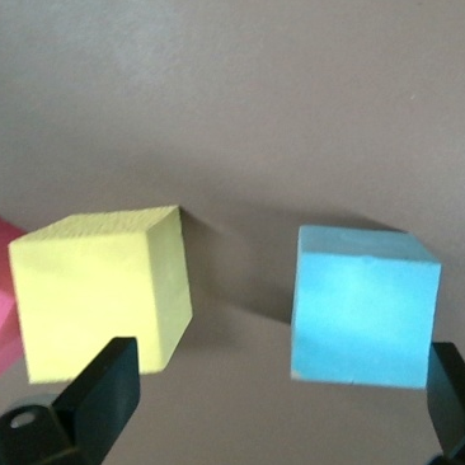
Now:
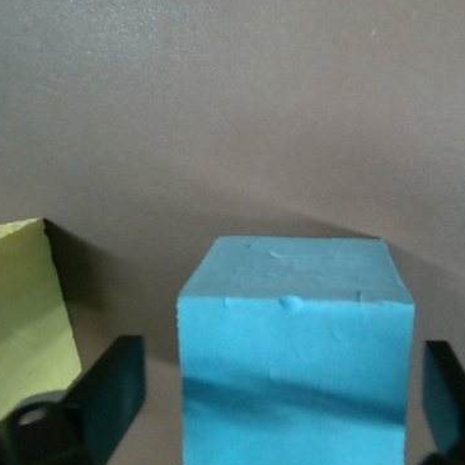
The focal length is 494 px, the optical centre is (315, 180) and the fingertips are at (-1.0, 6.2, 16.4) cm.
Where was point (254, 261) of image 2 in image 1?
[334, 238]
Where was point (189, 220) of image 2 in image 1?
[280, 213]
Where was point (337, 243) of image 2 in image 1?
[381, 233]
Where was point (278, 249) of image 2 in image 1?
[346, 234]
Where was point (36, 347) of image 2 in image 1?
[176, 292]
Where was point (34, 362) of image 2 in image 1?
[176, 301]
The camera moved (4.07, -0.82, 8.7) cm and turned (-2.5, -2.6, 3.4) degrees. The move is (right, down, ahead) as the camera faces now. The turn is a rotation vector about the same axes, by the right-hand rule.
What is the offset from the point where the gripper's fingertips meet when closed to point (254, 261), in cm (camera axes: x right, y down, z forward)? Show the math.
In image 1: (334, 238)
Lens distortion: small
Corrected for the turn = (334, 238) rotated by (2.5, 2.6, -3.4) degrees = (359, 215)
Disparity in x = 359 - 254 = 105 px
Pixels from centre = 359 - 315 = 44 px
Depth = (focal length * move right - pixels from centre * move ahead) / disparity = (494 * 4.07 - 44 * 8.7) / 105 = (2010.58 - 382.8) / 105 = 1627.78 / 105 = 15.5 cm
Right of the camera = (x - centre x) * depth / focal length = (254 - 315) * 15.5 / 494 = -1.9 cm
Down from the camera = (y - centre y) * depth / focal length = (261 - 180) * 15.5 / 494 = 2.5 cm
From the fingertips = (right, down, depth) - fingertips = (-1.9, 2.5, 15.5) - (-1.0, 6.2, 16.4) = (-0.9, -3.7, -0.9) cm
Is that point where the fingertips would close? no
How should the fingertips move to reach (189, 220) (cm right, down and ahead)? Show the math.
In image 1: (280, 213)
Lens distortion: small
Corrected for the turn = (280, 213) rotated by (2.5, 2.6, -3.4) degrees = (304, 193)
Disparity in x = 304 - 189 = 115 px
Pixels from centre = 304 - 315 = -11 px
Depth = (focal length * move right - pixels from centre * move ahead) / disparity = (494 * 4.07 - (-11) * 8.7) / 115 = (2010.58 - (-95.7)) / 115 = 2106.28 / 115 = 18.3 cm
Right of the camera = (x - centre x) * depth / focal length = (189 - 315) * 18.3 / 494 = -4.7 cm
Down from the camera = (y - centre y) * depth / focal length = (220 - 180) * 18.3 / 494 = 1.5 cm
From the fingertips = (right, down, depth) - fingertips = (-4.7, 1.5, 18.3) - (-1.0, 6.2, 16.4) = (-3.7, -4.7, 1.9) cm
Is that point where the fingertips would close? no
